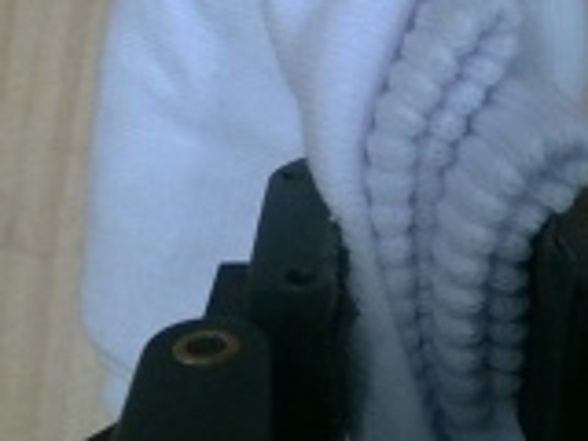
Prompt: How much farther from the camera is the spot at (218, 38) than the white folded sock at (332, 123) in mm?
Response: Approximately 30 millimeters.

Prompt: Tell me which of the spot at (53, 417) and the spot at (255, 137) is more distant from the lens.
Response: Looks like the spot at (53, 417).

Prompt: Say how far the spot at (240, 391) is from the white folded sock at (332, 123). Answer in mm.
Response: The distance is about 35 millimeters.

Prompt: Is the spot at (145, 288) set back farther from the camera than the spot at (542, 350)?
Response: Yes.

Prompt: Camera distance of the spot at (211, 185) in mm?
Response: 127 millimeters or so.

